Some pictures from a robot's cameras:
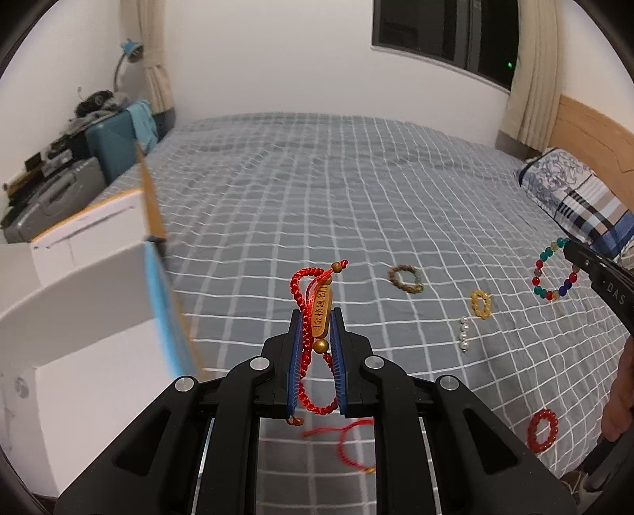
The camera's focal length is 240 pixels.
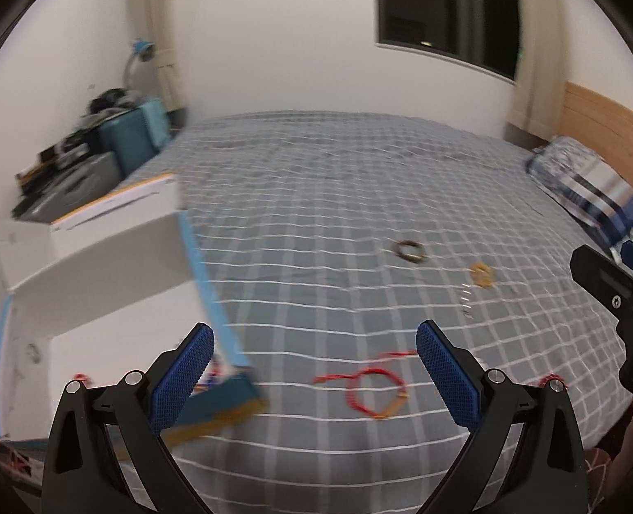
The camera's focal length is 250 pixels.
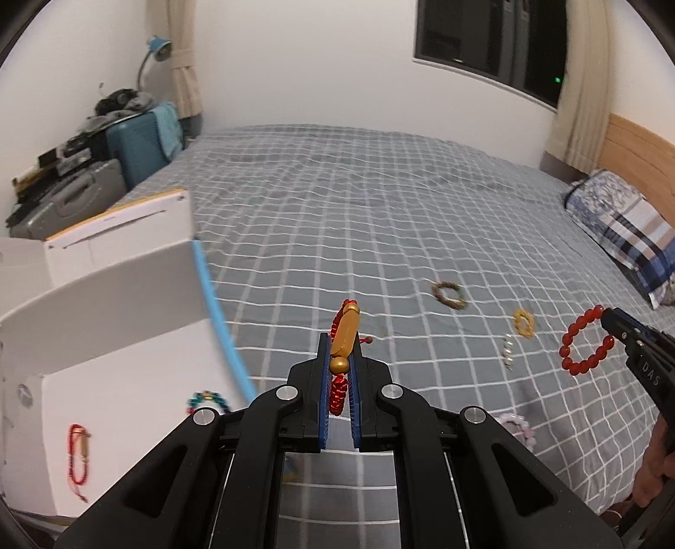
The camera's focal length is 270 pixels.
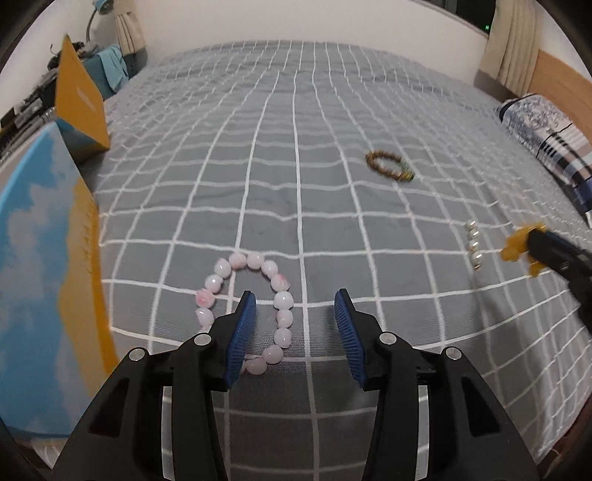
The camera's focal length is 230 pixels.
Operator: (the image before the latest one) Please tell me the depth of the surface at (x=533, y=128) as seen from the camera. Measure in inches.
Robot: 35.7 inches
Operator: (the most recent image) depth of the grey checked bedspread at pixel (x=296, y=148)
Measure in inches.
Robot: 9.6 inches
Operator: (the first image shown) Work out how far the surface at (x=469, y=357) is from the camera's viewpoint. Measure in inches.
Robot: 10.2 inches
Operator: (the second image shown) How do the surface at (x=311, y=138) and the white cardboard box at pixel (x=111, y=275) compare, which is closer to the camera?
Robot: The white cardboard box at pixel (x=111, y=275)
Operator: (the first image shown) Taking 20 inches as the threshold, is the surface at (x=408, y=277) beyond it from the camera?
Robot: No
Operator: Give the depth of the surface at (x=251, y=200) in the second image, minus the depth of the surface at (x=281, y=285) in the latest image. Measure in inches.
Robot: 16.0 inches
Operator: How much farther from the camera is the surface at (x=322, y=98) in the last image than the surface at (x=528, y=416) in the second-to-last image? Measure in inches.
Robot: 6.8 inches
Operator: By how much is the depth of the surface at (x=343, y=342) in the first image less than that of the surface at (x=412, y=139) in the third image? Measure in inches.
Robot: 35.0 inches
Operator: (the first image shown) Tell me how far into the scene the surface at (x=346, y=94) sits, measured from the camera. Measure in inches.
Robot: 35.9 inches
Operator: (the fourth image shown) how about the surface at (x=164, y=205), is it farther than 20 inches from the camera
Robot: No
